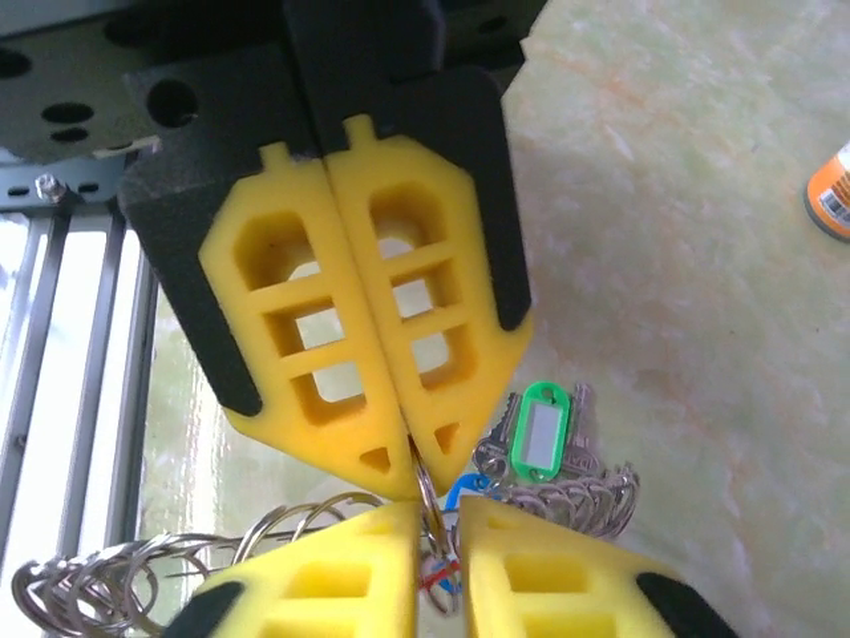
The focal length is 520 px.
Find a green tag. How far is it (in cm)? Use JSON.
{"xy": [541, 432], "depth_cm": 22.5}
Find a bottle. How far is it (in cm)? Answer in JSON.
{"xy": [828, 192], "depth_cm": 28.8}
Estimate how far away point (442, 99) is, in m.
0.07
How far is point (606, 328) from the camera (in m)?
0.27
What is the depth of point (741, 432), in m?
0.25
